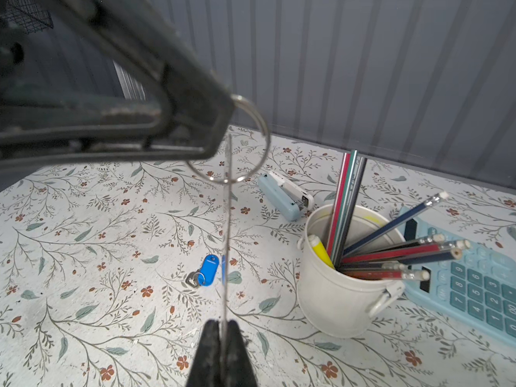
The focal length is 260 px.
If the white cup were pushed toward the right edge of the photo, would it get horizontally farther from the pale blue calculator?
no
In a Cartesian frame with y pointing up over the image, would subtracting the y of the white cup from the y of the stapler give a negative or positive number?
positive
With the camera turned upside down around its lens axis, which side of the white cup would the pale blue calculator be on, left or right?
left
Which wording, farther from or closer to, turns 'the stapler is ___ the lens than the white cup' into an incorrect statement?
closer to
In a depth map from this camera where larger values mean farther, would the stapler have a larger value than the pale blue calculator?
yes
